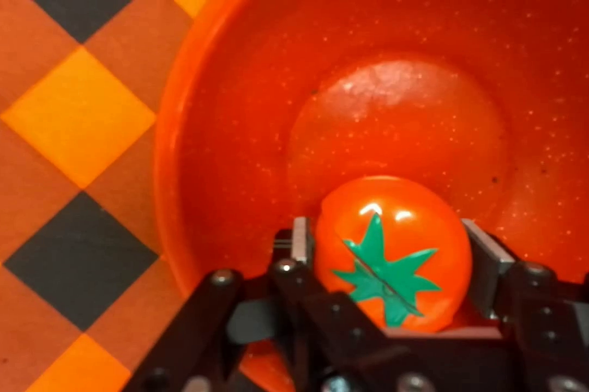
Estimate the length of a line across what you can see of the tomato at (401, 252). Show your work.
Real size ≈ 5.6 cm
Endpoints: (315, 244), (471, 260)
Size in the image = √((471 − 315)² + (260 − 244)²) = 157 px
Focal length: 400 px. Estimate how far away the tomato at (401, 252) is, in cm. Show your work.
Distance from the camera = focal length × real size ÷ size in the image = 400 × 5.6 ÷ 157 = 14.3 cm
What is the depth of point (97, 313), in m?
0.160
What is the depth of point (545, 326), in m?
0.092
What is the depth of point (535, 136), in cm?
16.7
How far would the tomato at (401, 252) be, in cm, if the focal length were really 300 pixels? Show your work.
Distance from the camera = focal length × real size ÷ size in the image = 300 × 5.6 ÷ 157 = 10.7 cm
